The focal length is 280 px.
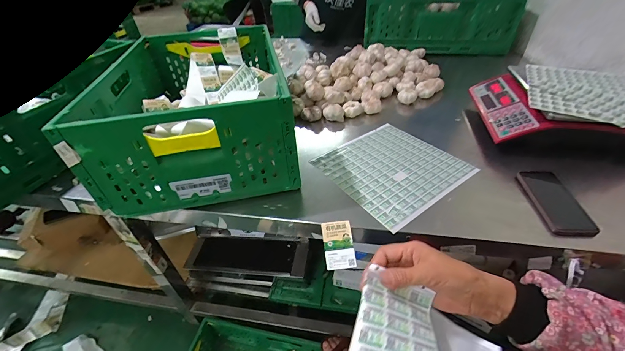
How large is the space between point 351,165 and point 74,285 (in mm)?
1251

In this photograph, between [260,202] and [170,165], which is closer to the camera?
[170,165]

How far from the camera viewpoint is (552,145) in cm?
62.7

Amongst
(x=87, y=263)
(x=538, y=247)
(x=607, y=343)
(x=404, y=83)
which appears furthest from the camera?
(x=87, y=263)

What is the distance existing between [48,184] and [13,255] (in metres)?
0.961

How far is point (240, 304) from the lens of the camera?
3.492 ft

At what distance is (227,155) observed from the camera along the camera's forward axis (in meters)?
0.531

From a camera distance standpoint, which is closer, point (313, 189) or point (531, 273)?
point (531, 273)

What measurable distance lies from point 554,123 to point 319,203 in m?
0.528

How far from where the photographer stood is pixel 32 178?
0.653 meters

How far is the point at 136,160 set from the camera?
0.499 m

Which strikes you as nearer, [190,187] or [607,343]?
[607,343]

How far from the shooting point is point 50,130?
0.439 meters

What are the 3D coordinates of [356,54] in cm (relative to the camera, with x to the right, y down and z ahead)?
(16.4, -45.4, 105.4)

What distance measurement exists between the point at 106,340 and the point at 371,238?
3.930ft

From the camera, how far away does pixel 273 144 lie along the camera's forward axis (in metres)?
0.538

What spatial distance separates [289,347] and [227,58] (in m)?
1.011

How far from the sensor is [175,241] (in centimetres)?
121.3

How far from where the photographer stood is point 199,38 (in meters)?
0.922

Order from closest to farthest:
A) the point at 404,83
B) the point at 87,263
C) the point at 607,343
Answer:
the point at 607,343, the point at 404,83, the point at 87,263

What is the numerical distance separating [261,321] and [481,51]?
1.389 meters

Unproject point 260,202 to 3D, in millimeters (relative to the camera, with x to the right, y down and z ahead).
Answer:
(-112, 58, 601)

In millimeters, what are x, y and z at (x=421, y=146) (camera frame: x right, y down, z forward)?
(277, -74, 710)
